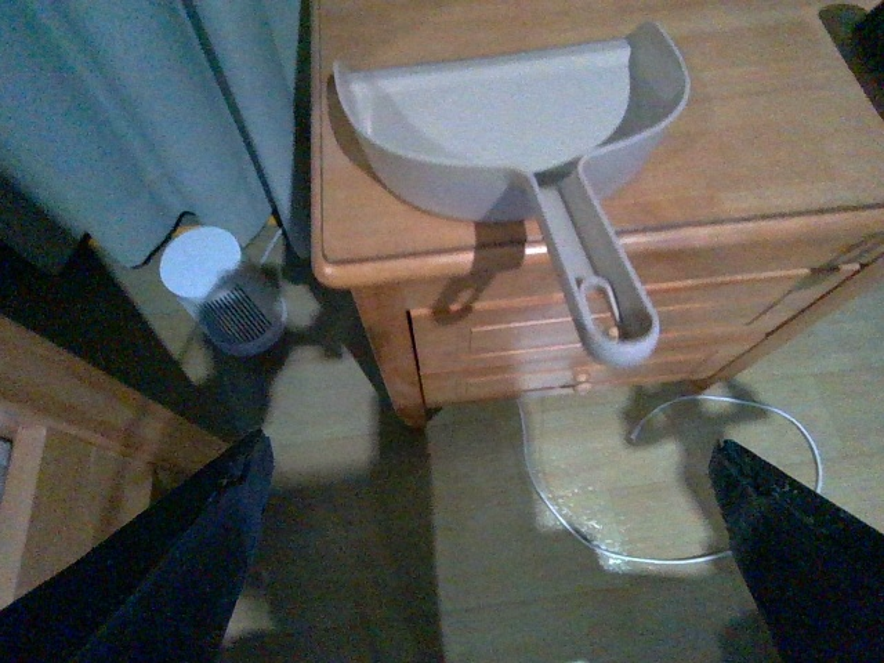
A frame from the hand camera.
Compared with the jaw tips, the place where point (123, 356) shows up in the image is higher.
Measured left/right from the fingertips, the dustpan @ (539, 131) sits 61 millimetres right.
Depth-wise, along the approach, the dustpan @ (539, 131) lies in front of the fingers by 329 millimetres.
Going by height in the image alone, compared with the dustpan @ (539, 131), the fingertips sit lower.
